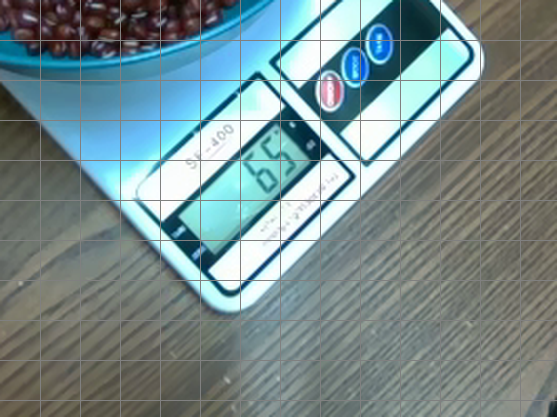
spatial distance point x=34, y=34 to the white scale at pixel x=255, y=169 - 93 millimeters
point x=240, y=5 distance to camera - 239 millimeters
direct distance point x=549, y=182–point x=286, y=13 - 131 millimeters
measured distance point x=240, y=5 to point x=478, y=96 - 115 millimeters
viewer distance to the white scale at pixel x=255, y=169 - 257 millimeters
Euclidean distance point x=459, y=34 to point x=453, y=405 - 148 millimeters
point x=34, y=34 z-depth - 225 millimeters
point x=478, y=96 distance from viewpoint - 292 millimeters
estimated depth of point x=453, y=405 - 273 millimeters
